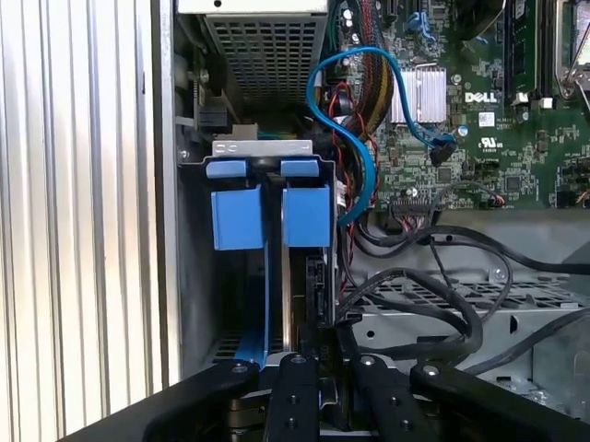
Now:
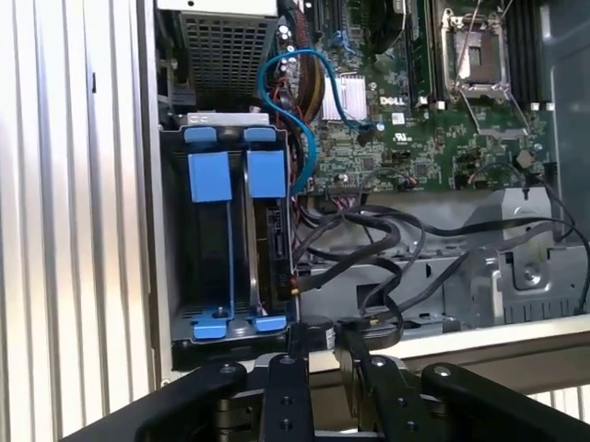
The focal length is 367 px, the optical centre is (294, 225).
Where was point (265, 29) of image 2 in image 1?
[314, 29]
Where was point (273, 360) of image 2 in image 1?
on the gripper
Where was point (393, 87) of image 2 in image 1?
[483, 81]
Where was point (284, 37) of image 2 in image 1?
[348, 23]
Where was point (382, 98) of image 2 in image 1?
[467, 95]
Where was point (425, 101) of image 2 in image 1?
[525, 99]
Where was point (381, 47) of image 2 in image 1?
[470, 32]
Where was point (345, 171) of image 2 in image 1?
[414, 185]
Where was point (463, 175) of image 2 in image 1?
[570, 192]
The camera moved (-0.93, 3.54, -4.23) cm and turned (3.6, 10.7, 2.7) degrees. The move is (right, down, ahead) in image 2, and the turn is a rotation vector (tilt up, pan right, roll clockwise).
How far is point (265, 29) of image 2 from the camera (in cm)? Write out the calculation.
Same point in image 1: (314, 29)
Lens distortion: small
Corrected for the turn = (314, 29) rotated by (-3.6, -10.7, -2.7) degrees = (237, 57)
Shift in x = 237 − 265 = -28 px
Pixels from centre = 237 − 294 = -57 px
Depth = (focal length × move right − pixels from centre × move ahead) ÷ shift = (367 × (-0.93) − (-57) × (-4.23)) ÷ (-28) = (-341.31 − 241.11) ÷ (-28) = -582.42 ÷ (-28) = 20.8 cm
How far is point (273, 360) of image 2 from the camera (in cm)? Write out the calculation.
Same point in image 1: it moves with the camera, so can't triangulate
Estimated depth ≈ 11.5 cm
